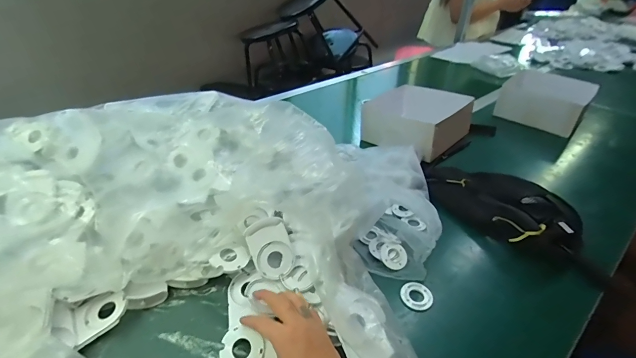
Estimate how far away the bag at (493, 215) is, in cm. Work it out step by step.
Endpoints: (431, 195), (582, 221)
Physical size ≈ 29.1 cm
Size in pixels = sqrt((582 - 431)^2 + (221 - 195)^2) = 153 px
Focal length ≈ 330 px
Distance = focal length * physical size / size in pixels = 330 * 29.1 / 153 = 62.8 cm
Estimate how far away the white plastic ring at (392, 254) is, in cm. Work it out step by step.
Endpoints: (380, 256), (407, 256)
Physical size ≈ 4.3 cm
Size in pixels = 407 - 380 = 27 px
Distance = focal length * physical size / size in pixels = 330 * 4.3 / 27 = 52.6 cm
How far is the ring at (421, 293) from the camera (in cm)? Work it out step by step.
Endpoints: (400, 297), (433, 297)
Physical size ≈ 4.8 cm
Size in pixels = 433 - 400 = 33 px
Distance = focal length * physical size / size in pixels = 330 * 4.8 / 33 = 48.0 cm
